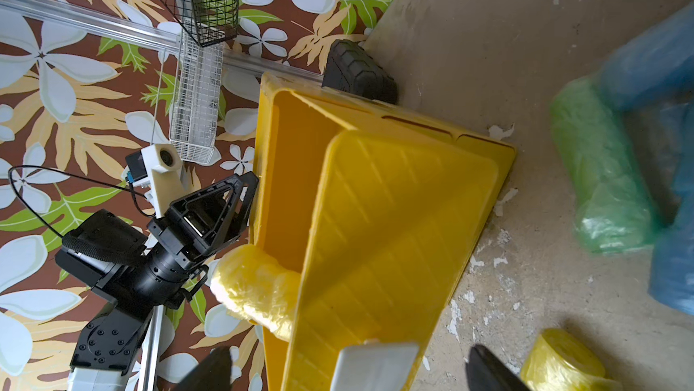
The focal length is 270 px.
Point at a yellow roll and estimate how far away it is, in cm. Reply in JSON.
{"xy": [256, 288], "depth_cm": 17.7}
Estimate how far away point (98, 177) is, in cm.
64.0
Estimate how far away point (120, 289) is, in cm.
33.5
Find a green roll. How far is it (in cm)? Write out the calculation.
Location: (617, 215)
Edges: (576, 80), (625, 251)
Apparent size = sqrt((625 - 576)^2 + (251 - 80)^2) = 178 px
Physical size: about 10.7 cm
Depth = focal length * physical size / apparent size = 270 * 10.7 / 178 = 16.2 cm
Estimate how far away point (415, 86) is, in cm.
42.7
